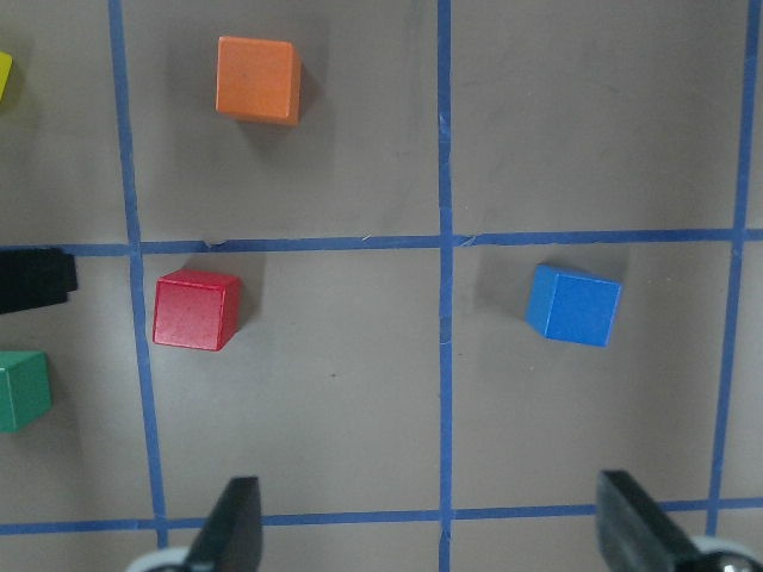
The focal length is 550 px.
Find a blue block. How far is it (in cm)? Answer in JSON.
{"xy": [574, 304], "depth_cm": 40.3}
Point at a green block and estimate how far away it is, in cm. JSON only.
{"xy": [25, 387], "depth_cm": 42.1}
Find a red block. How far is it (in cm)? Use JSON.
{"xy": [197, 303], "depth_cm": 39.4}
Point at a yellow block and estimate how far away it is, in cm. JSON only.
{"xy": [6, 60], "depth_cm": 40.0}
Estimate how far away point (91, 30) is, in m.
0.408
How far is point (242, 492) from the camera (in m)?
0.135
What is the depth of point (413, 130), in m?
0.426
